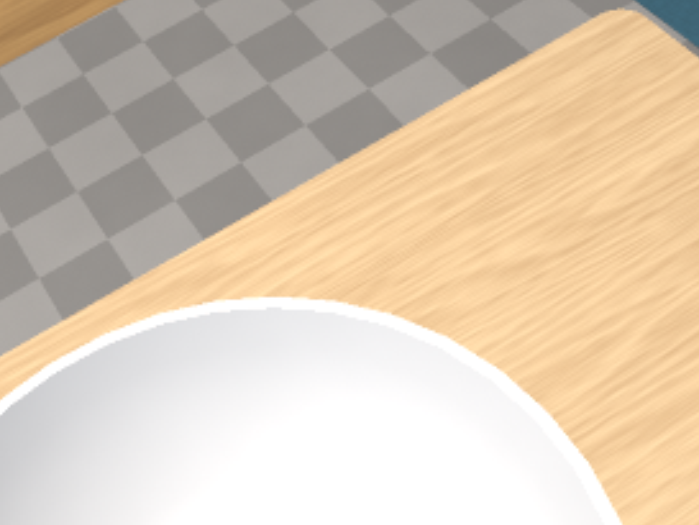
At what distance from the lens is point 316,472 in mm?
237

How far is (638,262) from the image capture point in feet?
0.908

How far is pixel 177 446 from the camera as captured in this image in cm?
23.7

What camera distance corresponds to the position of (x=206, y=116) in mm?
338

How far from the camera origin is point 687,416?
0.247 metres
